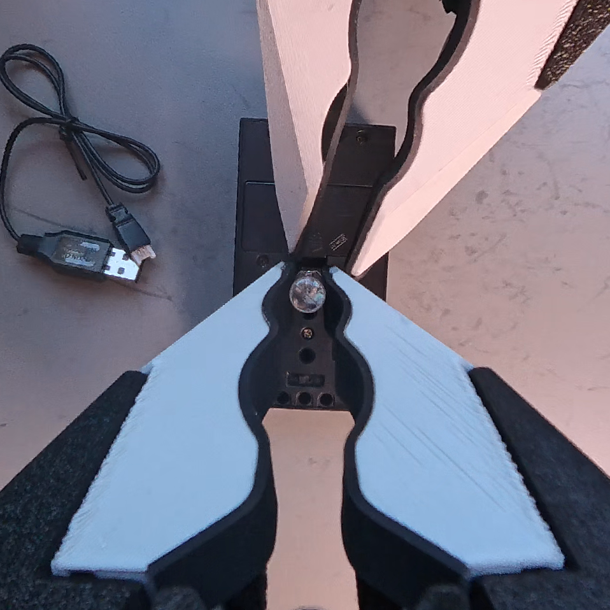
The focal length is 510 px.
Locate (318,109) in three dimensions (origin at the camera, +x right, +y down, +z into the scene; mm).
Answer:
(3, -46, 123)

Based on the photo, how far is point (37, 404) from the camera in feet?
0.699

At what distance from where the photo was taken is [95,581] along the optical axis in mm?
61

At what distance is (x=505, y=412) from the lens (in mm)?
85

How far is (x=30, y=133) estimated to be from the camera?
0.212 m

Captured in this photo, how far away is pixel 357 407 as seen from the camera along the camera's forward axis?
0.103 m

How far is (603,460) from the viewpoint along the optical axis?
21.0 cm

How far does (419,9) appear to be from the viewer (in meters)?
0.209

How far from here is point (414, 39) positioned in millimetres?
209

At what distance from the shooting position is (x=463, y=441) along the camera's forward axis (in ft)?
0.262
